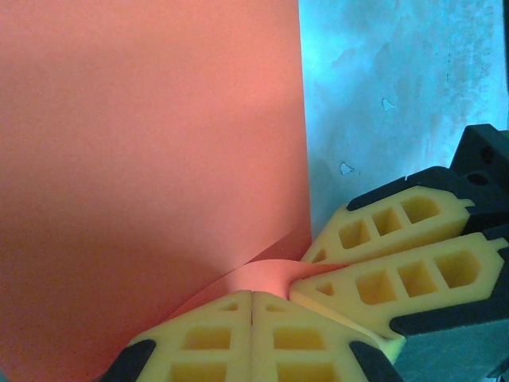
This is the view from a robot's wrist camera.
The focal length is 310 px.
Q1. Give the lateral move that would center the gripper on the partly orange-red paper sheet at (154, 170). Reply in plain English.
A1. The lateral move that lines the hand up with the partly orange-red paper sheet at (154, 170) is 0.024 metres to the left.

